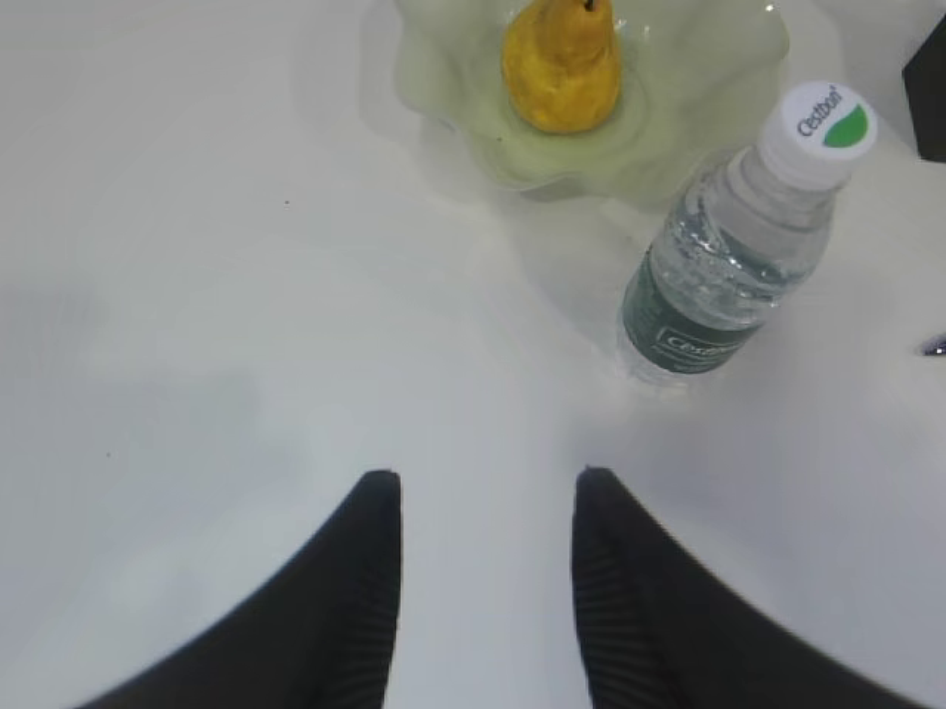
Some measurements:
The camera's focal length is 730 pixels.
Assess: does a 70 cm forward motion of the gripper leave the fingertips short of the wavy green plate at (445, 89)?
[A] Yes [B] No
[B] No
Is the end effector offset to the left relative to the wavy green plate at (445, 89)?
[A] No [B] Yes
[A] No
Is the pear to the right of the parallel jaws?
[A] Yes [B] No
[A] Yes
Which vertical direction in the frame moves the gripper away from the wavy green plate at (445, 89)?
[A] up [B] down
[B] down
